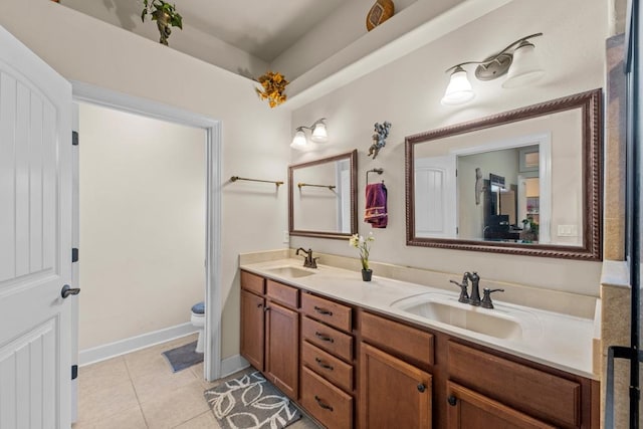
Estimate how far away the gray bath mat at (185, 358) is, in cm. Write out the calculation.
Edge pixels: (170, 365), (202, 353)
Actual size: about 31.9 cm
Size in pixels = sqrt((202 - 170)^2 + (365 - 353)^2) = 34 px
Focal length: about 280 px
Distance = focal length * actual size / size in pixels = 280 * 31.9 / 34 = 262.7 cm
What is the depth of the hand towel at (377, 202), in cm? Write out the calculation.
Edge pixels: (376, 182), (376, 227)
Actual size: about 32.4 cm
Size in pixels = 227 - 182 = 45 px
Distance = focal length * actual size / size in pixels = 280 * 32.4 / 45 = 201.6 cm
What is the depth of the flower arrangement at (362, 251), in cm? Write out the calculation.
Edge pixels: (370, 232), (365, 269)
Actual size: about 27.4 cm
Size in pixels = sqrt((370 - 365)^2 + (269 - 232)^2) = 37 px
Distance = focal length * actual size / size in pixels = 280 * 27.4 / 37 = 207.4 cm
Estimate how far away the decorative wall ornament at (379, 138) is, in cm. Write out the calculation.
Edge pixels: (384, 121), (372, 159)
Actual size: about 29.1 cm
Size in pixels = sqrt((384 - 372)^2 + (159 - 121)^2) = 40 px
Distance = focal length * actual size / size in pixels = 280 * 29.1 / 40 = 203.7 cm
